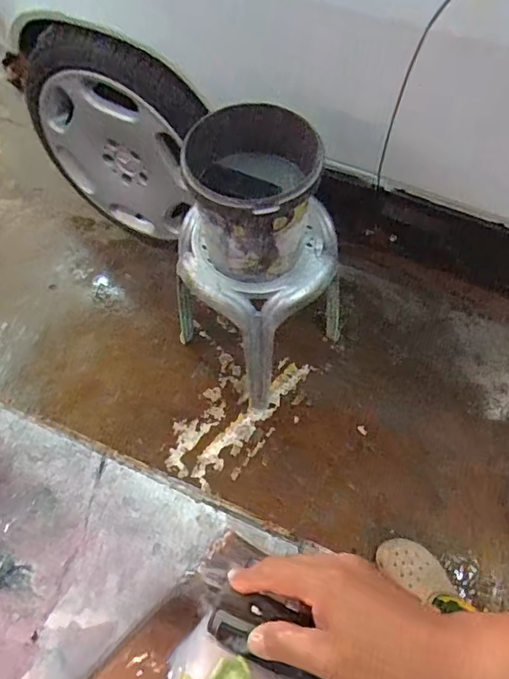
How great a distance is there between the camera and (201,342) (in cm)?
136.1

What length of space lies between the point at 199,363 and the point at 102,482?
82.0 cm

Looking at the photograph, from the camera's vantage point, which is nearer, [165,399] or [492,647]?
[492,647]

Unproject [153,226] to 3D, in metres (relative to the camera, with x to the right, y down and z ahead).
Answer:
(-0.283, -0.317, 1.419)

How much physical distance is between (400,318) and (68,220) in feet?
3.554

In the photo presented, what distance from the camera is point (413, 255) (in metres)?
1.213

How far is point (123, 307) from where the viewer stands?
1378mm

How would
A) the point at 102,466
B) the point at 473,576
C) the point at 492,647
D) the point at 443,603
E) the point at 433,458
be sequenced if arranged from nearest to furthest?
the point at 492,647
the point at 102,466
the point at 443,603
the point at 473,576
the point at 433,458

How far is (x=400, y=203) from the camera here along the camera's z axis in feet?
3.333

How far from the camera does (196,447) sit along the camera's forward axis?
123.0 cm

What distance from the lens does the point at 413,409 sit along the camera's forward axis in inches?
50.70

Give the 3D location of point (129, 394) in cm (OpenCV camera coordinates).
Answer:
(-31.7, 14.0, 127.1)

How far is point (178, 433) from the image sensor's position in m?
1.248

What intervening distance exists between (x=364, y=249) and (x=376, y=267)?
0.091 metres

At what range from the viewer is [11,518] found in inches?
19.39

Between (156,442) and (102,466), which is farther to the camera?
(156,442)

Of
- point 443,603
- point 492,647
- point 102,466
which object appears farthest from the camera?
point 443,603

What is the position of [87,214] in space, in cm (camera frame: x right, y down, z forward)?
(-50.9, -38.0, 153.7)

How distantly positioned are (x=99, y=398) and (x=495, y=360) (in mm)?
1040

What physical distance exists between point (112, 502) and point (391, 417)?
3.022ft

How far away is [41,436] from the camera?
1.726 feet

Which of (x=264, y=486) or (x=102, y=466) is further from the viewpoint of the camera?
(x=264, y=486)

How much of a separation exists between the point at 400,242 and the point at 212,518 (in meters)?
0.876
